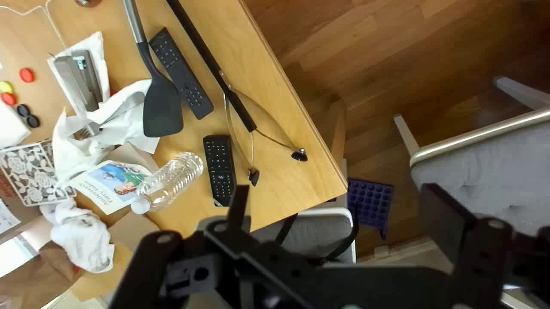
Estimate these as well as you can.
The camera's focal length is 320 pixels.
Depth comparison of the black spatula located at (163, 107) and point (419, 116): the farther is point (419, 116).
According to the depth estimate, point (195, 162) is 0.673 meters from the camera.
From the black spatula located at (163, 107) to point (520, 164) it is 0.874 meters.
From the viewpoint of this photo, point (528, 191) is 0.827 meters away.
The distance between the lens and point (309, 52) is 1.288 meters.
